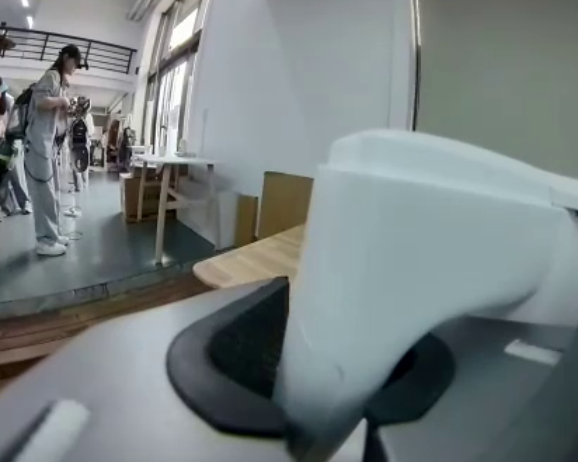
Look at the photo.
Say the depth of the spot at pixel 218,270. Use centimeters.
I'd estimate 73.2 centimeters.
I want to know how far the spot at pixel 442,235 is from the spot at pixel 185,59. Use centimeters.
It comes to 450.6 centimeters.
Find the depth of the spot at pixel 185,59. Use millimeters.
Roughly 2820 millimeters.
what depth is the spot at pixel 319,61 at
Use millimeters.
Looks like 1113 millimeters.
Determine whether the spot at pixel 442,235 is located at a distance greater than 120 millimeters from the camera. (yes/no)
no
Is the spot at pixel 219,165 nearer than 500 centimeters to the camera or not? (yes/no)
yes
